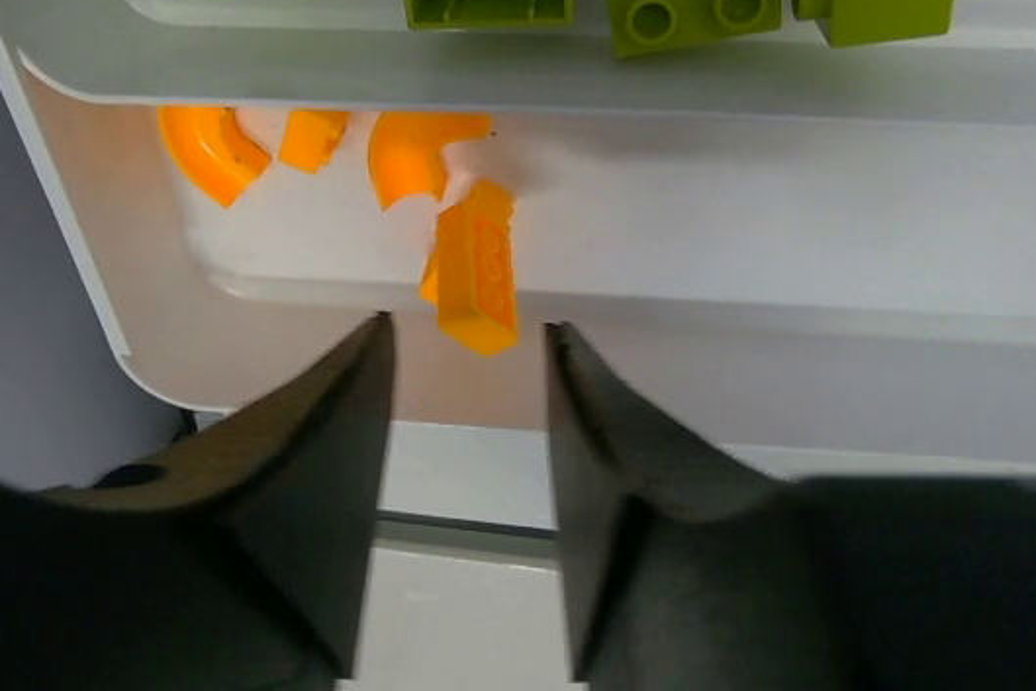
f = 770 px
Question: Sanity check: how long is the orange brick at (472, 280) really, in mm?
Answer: about 38 millimeters

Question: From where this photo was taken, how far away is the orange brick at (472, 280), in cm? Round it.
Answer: about 17 centimeters

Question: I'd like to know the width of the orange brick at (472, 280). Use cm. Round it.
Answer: about 2 centimeters

